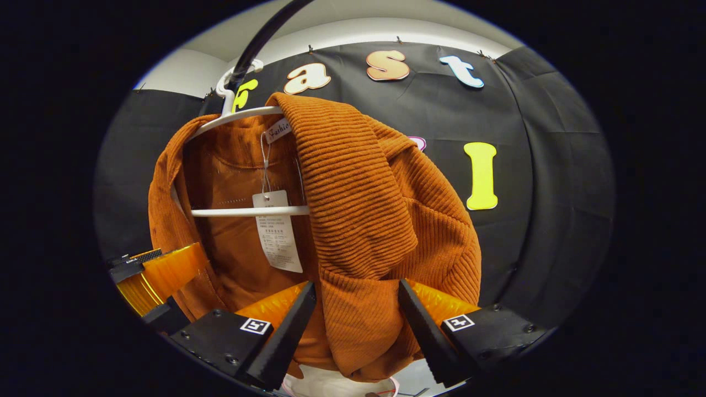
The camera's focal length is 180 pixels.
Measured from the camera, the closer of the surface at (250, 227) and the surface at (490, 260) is the surface at (250, 227).
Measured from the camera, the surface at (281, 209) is 133 mm away.
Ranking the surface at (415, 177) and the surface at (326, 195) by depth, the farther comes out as the surface at (415, 177).
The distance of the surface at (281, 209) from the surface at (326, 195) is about 56 mm.
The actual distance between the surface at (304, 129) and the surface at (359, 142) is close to 36 mm.
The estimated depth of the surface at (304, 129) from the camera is 95 mm.
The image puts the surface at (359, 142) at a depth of 107 mm.
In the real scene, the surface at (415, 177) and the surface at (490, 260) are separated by 777 mm, point to point.
